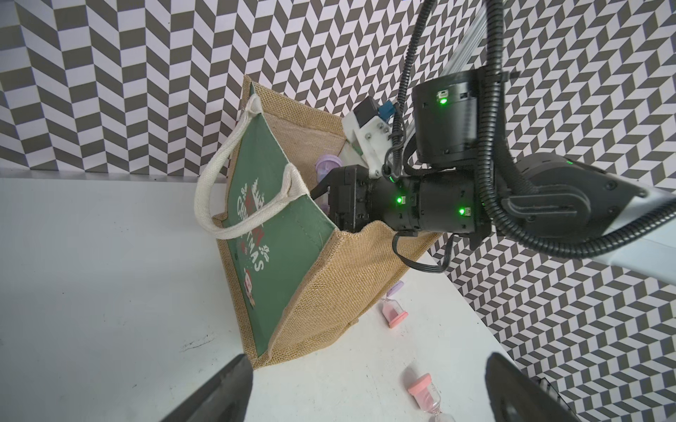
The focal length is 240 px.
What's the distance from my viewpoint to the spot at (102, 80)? ~304 millimetres.
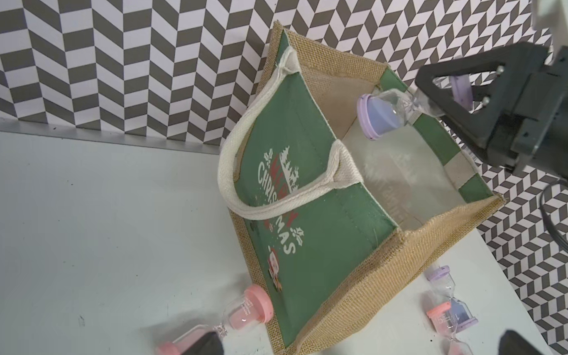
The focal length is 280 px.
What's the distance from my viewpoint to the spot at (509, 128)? ~159 millimetres.
